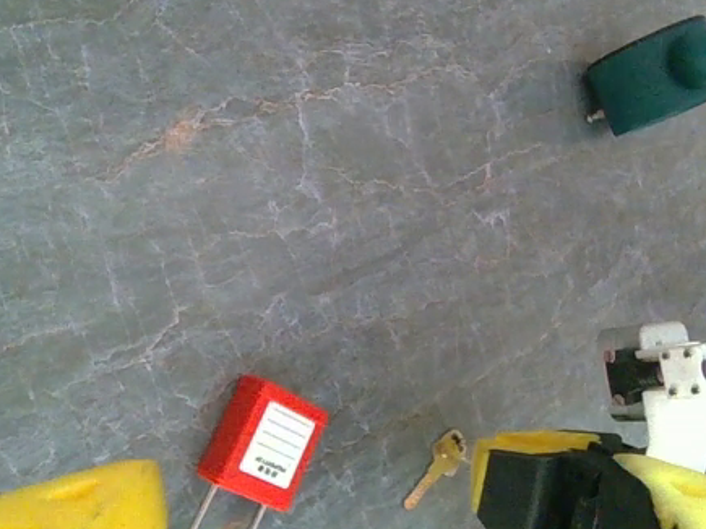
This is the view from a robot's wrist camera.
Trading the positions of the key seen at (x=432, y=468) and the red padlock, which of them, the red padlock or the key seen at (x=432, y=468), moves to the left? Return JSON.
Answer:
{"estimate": "the key"}
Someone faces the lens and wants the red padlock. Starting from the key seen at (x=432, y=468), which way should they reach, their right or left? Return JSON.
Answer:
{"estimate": "right"}
